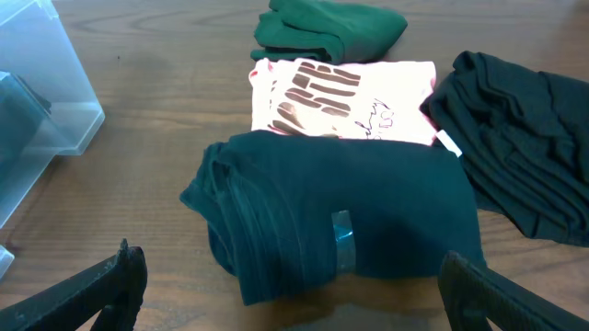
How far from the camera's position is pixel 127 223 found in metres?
0.24

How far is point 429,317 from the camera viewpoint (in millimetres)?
195

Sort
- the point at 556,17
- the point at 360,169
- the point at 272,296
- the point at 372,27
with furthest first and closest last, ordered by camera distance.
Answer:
the point at 556,17, the point at 372,27, the point at 360,169, the point at 272,296

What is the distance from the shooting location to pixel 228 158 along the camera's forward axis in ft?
0.75

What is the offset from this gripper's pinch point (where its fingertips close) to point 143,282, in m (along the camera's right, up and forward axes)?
(-0.047, -0.003, 0.000)

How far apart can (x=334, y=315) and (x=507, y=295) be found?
0.15 m

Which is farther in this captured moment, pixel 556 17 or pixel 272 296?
pixel 556 17

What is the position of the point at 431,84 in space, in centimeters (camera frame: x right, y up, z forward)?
(13.5, 7.8, 28.9)

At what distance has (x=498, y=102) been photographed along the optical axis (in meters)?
0.25

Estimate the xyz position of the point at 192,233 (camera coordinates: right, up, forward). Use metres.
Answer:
(-0.079, -0.055, 0.237)

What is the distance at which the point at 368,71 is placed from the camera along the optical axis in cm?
30.3

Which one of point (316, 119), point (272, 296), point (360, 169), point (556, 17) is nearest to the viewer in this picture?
point (272, 296)

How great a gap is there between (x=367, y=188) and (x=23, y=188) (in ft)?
0.94

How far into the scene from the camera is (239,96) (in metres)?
0.34

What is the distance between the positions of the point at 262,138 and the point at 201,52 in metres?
0.23

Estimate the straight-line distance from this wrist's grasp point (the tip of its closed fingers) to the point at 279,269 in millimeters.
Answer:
103

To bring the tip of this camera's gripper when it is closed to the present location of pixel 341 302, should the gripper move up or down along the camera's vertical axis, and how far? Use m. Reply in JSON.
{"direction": "down", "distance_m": 0.059}

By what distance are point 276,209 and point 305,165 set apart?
39 millimetres

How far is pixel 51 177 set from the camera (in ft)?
0.90

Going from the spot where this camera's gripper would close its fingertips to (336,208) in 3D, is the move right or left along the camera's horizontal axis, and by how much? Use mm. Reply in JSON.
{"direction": "right", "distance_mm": 30}

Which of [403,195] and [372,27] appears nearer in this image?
[403,195]

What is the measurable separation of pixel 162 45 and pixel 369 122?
32.8cm

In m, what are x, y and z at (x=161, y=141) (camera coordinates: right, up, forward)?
(-0.132, 0.023, 0.302)

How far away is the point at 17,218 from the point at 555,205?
428mm

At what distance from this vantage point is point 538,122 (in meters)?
0.23

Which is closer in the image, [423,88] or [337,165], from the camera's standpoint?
[337,165]

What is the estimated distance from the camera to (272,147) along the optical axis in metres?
0.24
